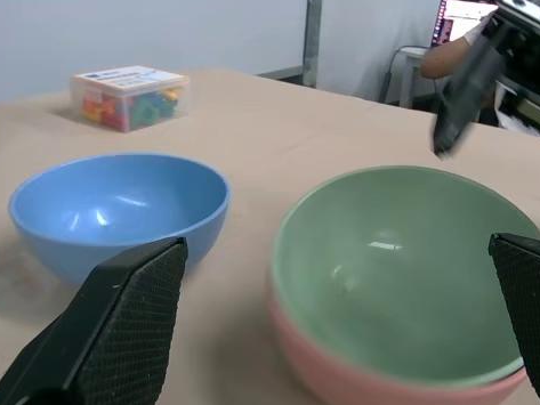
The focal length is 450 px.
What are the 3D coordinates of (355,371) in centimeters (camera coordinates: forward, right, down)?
(16.5, 3.2, 6.3)

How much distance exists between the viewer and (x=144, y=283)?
79 mm

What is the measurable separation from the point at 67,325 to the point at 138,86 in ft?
1.823

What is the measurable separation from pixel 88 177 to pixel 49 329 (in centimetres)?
30.0

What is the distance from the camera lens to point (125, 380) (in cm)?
6.9

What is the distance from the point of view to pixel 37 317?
0.890ft

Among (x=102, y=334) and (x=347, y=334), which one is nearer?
(x=102, y=334)

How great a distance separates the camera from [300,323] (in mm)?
179

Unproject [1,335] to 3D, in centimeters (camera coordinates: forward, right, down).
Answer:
(25.8, -14.9, 7.5)

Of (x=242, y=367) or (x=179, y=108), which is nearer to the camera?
(x=242, y=367)

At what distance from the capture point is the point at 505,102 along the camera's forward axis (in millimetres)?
204

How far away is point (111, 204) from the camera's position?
1.154ft

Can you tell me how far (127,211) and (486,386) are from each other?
0.277 metres

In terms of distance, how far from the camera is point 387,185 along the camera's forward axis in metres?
0.252

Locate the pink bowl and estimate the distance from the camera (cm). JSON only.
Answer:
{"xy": [391, 391], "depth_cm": 16.2}

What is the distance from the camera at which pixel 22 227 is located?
25.6cm

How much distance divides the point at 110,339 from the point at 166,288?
26 mm

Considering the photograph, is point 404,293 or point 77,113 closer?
point 404,293
